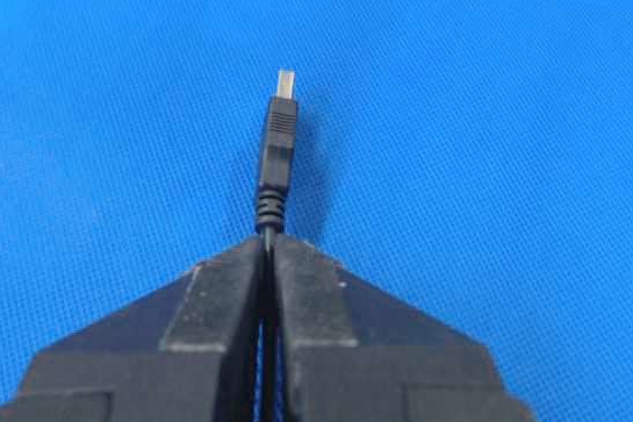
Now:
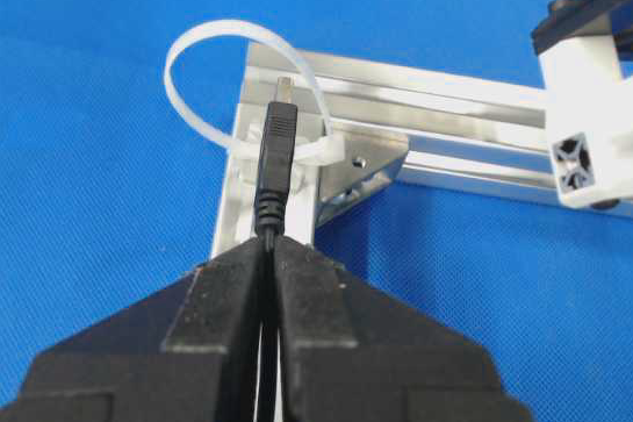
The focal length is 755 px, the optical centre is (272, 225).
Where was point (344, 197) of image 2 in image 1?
out of view
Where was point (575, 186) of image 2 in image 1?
out of view
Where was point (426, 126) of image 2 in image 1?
out of view
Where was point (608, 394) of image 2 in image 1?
out of view
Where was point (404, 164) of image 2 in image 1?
out of view
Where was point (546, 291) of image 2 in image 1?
out of view
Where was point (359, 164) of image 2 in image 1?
out of view
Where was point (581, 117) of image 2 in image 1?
out of view
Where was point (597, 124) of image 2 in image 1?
out of view
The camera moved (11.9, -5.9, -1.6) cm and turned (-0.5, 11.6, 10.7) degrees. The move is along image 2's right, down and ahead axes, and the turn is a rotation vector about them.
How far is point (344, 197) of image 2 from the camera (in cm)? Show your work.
Same point in image 1: out of view, so can't triangulate
Depth by eye ~ 24.2 cm
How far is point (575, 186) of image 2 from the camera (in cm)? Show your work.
Same point in image 1: out of view, so can't triangulate
Depth by eye ~ 14.0 cm
